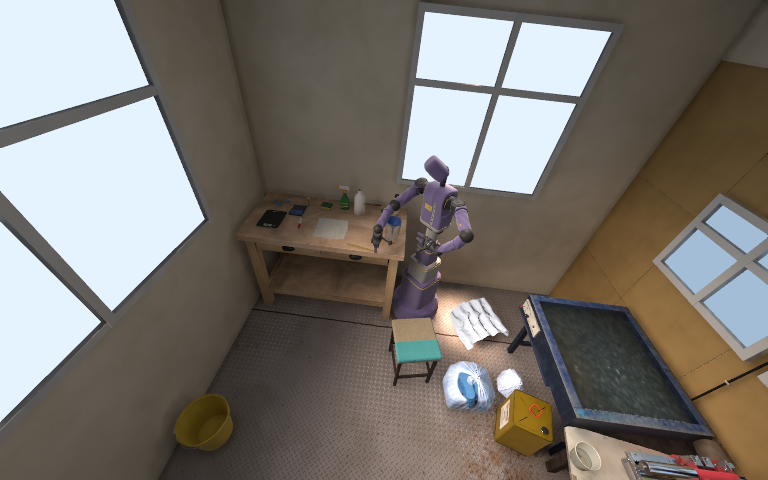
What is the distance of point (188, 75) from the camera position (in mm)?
1499

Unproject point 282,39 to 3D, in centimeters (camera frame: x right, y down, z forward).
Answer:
(-64.0, -126.4, 175.7)

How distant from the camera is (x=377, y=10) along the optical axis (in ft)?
5.319

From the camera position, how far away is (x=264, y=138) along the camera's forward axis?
2187 mm

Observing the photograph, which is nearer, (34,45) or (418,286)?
(34,45)

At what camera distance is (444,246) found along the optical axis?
5.631 ft

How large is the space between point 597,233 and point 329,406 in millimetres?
2597

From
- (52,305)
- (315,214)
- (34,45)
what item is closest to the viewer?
(34,45)

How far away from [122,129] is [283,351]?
1.804 meters

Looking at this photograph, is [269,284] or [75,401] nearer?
[75,401]

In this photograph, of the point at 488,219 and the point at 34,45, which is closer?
the point at 34,45

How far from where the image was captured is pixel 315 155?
2237 millimetres

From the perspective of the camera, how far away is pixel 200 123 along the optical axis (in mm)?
1632

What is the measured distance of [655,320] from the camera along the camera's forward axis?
71.01 inches

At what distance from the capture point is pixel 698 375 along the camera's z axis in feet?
5.010

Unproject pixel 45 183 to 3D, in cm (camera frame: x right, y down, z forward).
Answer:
(-114.3, -19.1, 94.1)

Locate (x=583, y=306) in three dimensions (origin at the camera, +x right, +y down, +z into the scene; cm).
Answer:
(140.9, 47.0, 196.9)

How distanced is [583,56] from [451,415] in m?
2.504

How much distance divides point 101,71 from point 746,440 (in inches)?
126.12

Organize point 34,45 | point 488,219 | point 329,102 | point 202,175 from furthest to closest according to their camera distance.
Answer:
point 488,219 → point 329,102 → point 202,175 → point 34,45

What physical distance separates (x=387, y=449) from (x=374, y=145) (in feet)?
7.016

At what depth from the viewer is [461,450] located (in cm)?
188.3

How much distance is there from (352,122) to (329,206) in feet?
2.268
